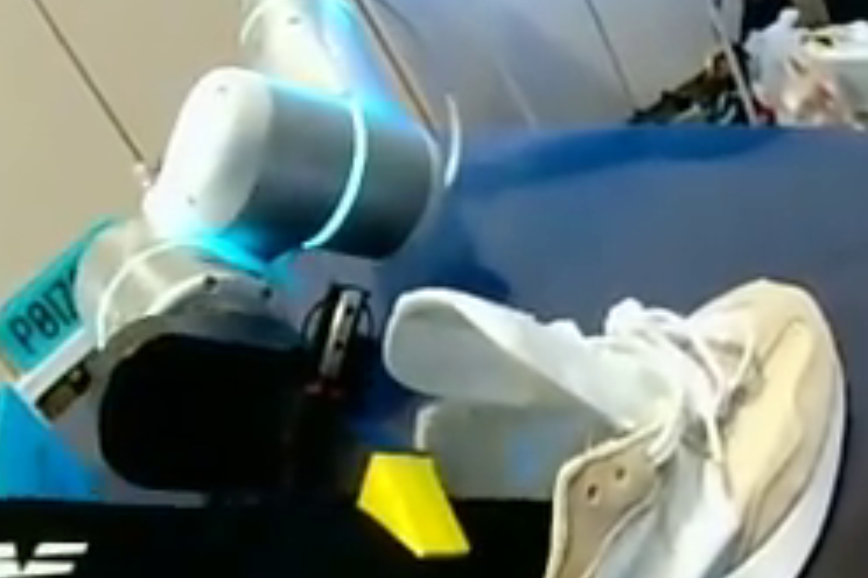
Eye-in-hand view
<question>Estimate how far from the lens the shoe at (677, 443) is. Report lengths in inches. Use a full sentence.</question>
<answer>Relative to the camera, the shoe at (677, 443) sits at a depth of 9.8 inches.</answer>
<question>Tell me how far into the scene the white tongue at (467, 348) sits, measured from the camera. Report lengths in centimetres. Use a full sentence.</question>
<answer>The estimated depth of the white tongue at (467, 348) from the camera is 23.8 centimetres.</answer>
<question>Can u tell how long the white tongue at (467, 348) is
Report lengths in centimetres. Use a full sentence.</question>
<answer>End to end, the white tongue at (467, 348) spans about 9.2 centimetres.</answer>
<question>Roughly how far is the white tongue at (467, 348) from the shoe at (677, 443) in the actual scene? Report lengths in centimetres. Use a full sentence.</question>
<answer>Measured point to point, the white tongue at (467, 348) and the shoe at (677, 443) are 7.8 centimetres apart.</answer>
